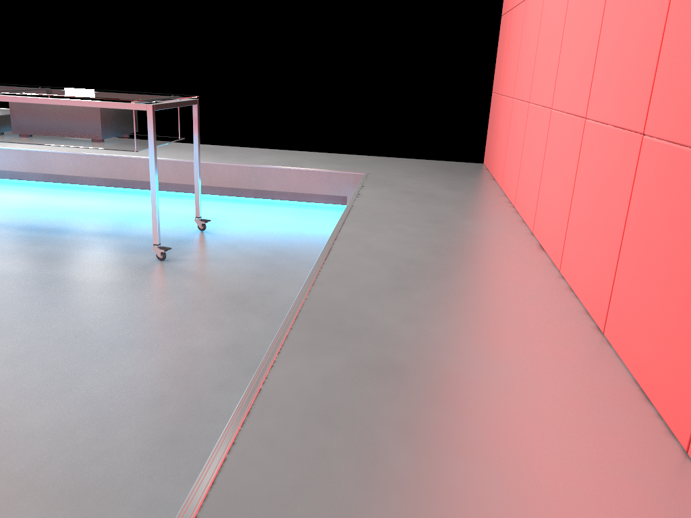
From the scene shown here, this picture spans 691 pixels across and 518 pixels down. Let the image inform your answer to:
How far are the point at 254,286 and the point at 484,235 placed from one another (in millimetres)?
951

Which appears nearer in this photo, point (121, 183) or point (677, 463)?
point (677, 463)

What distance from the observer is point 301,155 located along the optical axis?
14.0 ft

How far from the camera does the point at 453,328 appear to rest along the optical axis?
59.4 inches

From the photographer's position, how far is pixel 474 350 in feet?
4.57

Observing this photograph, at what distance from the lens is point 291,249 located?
2.93m

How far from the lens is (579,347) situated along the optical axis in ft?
4.73

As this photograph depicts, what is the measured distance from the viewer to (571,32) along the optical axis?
2110mm

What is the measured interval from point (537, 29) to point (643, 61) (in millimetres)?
1471

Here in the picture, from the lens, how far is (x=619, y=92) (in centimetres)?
155

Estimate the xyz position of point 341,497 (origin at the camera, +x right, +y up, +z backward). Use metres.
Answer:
(-0.01, -0.36, -0.89)

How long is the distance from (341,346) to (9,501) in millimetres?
742

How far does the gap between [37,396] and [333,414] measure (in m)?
0.91

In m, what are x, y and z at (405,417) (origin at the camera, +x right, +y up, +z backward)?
(0.11, -0.29, -1.11)

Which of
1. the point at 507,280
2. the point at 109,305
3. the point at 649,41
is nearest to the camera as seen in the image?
the point at 649,41

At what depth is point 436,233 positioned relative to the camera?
239 cm

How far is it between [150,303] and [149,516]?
1.12 meters

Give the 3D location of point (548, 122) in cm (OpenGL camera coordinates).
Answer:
(80, 53, -234)

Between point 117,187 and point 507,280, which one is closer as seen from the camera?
point 507,280

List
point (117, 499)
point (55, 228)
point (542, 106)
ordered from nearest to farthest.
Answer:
point (117, 499) → point (542, 106) → point (55, 228)

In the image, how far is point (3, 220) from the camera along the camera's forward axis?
125 inches

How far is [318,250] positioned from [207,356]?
120 centimetres

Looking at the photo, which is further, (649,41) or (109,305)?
(109,305)
